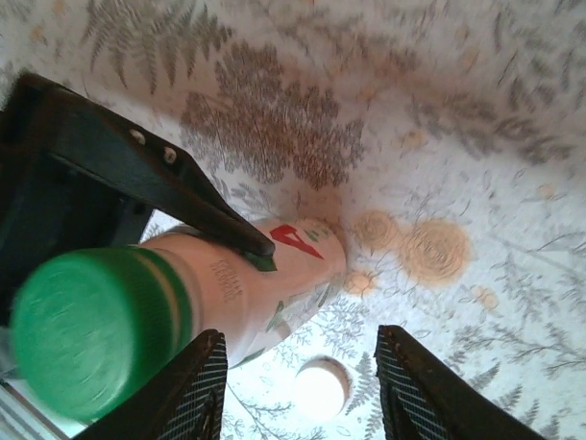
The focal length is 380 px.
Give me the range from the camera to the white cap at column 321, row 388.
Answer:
About 272mm.
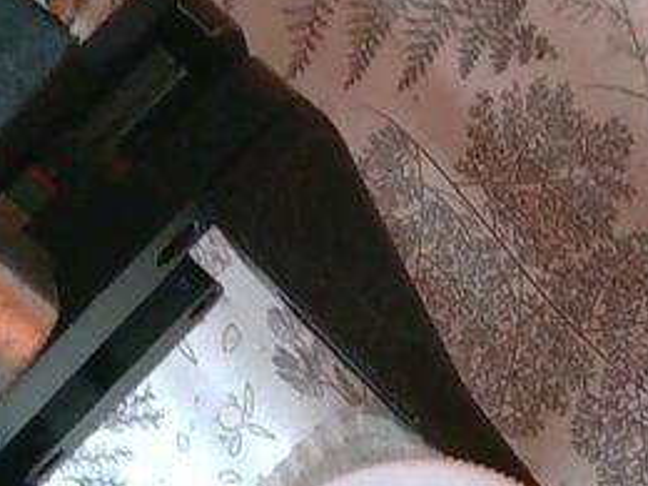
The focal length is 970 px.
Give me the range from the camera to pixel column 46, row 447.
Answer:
About 170mm.
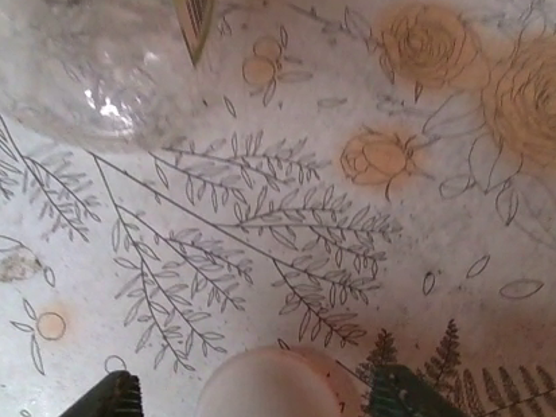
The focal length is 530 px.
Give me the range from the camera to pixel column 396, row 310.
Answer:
About 150mm.
